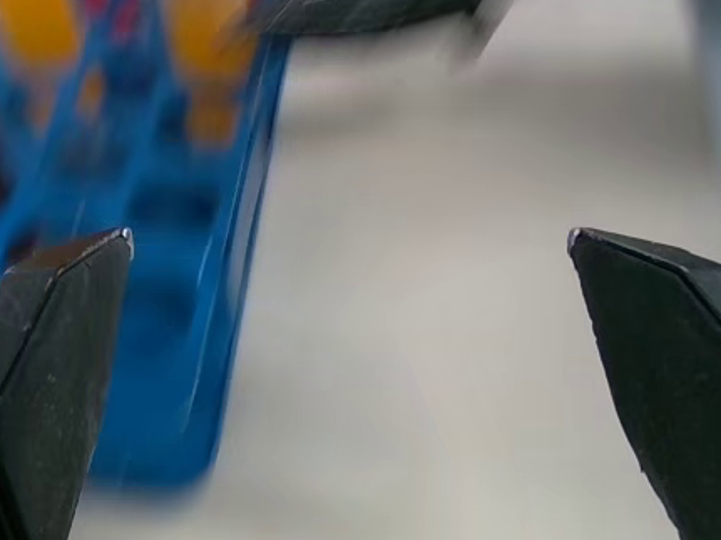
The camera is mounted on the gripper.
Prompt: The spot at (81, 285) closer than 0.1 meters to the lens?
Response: Yes

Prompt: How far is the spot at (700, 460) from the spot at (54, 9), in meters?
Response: Close to 0.212 meters.

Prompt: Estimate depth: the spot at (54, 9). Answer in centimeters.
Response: It's 20.0 centimeters away.

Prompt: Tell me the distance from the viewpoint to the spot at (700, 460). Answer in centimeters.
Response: Somewhere near 7.8 centimeters.

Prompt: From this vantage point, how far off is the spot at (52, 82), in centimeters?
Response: The camera is 21.0 centimeters from the spot at (52, 82).

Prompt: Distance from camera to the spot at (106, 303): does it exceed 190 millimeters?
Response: No

